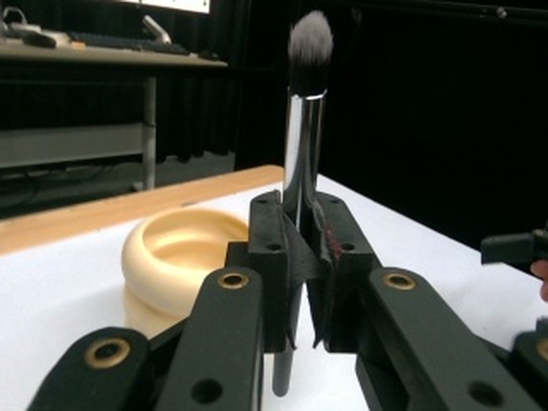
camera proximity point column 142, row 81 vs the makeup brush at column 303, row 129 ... The makeup brush at column 303, row 129.
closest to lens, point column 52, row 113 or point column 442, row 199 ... Point column 442, row 199.
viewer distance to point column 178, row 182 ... 2.1 m.
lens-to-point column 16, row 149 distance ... 1.4 m.
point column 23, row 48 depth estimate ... 1.0 m.
